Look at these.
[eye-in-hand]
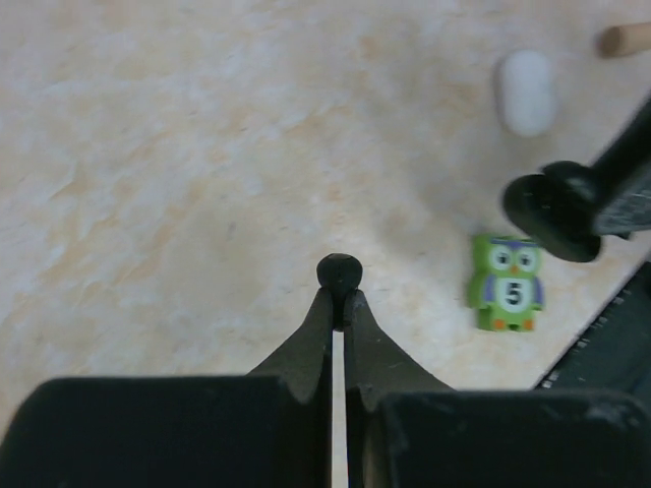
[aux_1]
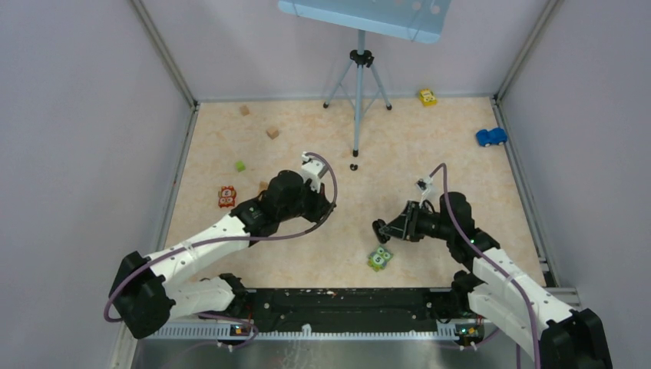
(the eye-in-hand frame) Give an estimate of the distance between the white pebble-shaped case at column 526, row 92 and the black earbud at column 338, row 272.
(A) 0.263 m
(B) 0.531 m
A
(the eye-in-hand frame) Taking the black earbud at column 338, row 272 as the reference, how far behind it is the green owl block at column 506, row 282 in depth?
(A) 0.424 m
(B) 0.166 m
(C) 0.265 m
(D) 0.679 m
B
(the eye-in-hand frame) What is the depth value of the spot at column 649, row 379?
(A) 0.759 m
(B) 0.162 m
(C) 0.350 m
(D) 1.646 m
C
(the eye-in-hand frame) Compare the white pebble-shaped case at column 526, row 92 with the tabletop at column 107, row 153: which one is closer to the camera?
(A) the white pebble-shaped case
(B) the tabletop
B
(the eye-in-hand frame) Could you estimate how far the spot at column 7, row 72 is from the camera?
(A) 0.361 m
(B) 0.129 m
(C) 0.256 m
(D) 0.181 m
C
